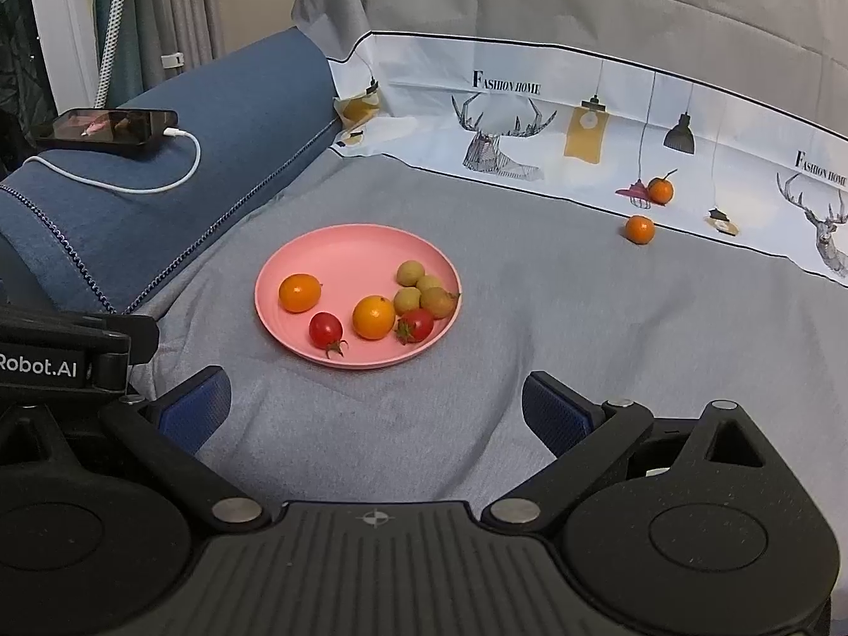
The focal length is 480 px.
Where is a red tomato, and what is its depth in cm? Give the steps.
Location: (415, 325)
Edges: (397, 335), (433, 317)
Size in the image = √((433 - 397)² + (335 - 317)²) = 40 px
Physical size ≈ 3.6 cm
Distance = focal length · physical size / size in the image = 480 · 3.6 / 40 = 43.2 cm
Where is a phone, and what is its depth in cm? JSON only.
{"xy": [130, 134], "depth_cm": 41.1}
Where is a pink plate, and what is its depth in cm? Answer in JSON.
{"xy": [355, 259], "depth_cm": 51.3}
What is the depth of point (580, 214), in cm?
59.2
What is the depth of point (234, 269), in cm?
49.1
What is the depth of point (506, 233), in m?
0.563
